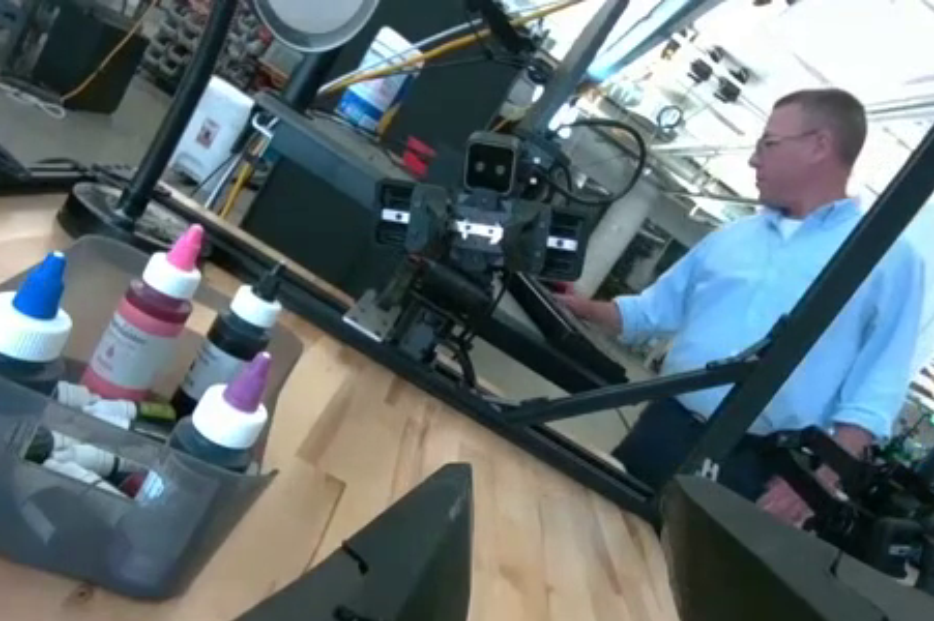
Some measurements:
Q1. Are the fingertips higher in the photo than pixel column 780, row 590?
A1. yes

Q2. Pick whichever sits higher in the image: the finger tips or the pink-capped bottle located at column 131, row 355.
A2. the pink-capped bottle located at column 131, row 355

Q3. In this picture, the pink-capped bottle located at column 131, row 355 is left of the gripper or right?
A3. left

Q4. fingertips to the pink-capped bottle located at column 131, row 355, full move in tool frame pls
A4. left by 15.7 cm, down by 2.3 cm, forward by 14.6 cm

